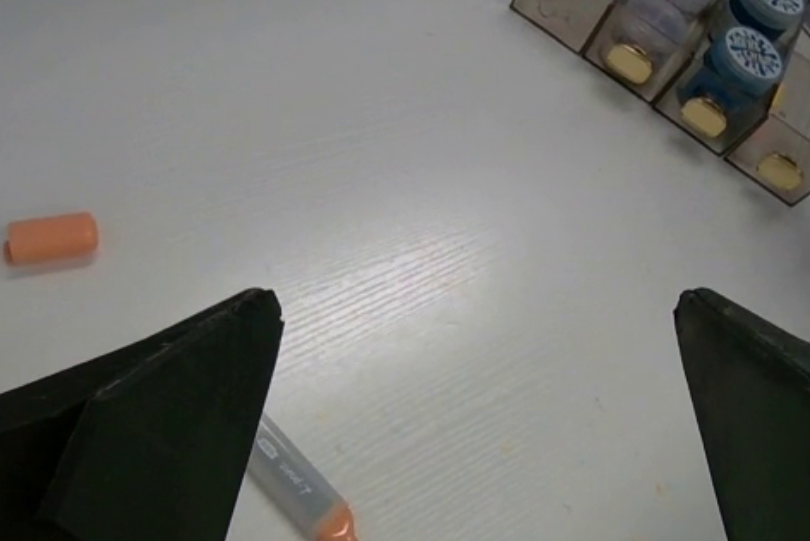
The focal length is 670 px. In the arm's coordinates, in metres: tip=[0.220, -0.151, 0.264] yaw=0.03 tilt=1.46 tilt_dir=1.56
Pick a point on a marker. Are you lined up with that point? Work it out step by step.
Marker: pixel (282, 471)
Going straight down, the gripper lands at: (330, 502)
Error right in the picture ≈ -0.026 m
Error up in the picture ≈ 0.014 m
Picture right, in the arm's axes = (cos(yaw), sin(yaw)) = (cos(0.03), sin(0.03)) = (1.000, 0.030)
Picture up, in the arm's axes = (-sin(yaw), cos(yaw)) = (-0.030, 1.000)
Move = error right × picture right + error up × picture up = -0.026 × (1.000, 0.030) + 0.014 × (-0.030, 1.000) = (-0.026, 0.013) m
New position = tip + move = (0.220, -0.151) + (-0.026, 0.013) = (0.194, -0.138) m
Distance to move = √((-0.026)² + 0.013²) = 0.029 m
Lined up (within 0.02 m)? 0.029 ≥ 0.02, so no
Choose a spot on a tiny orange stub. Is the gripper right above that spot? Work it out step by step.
Tiny orange stub: pixel (57, 236)
Going straight down, the gripper lands at: (330, 502)
Error right in the picture ≈ -0.161 m
Error up in the picture ≈ 0.121 m
Picture right, in the arm's axes = (cos(yaw), sin(yaw)) = (cos(0.03), sin(0.03)) = (1.000, 0.030)
Picture up, in the arm's axes = (-sin(yaw), cos(yaw)) = (-0.030, 1.000)
Move = error right × picture right + error up × picture up = -0.161 × (1.000, 0.030) + 0.121 × (-0.030, 1.000) = (-0.165, 0.116) m
New position = tip + move = (0.220, -0.151) + (-0.165, 0.116) = (0.055, -0.035) m
Distance to move = √((-0.165)² + 0.116²) = 0.202 m
Lined up (within 0.02 m)? 0.202 ≥ 0.02, so no
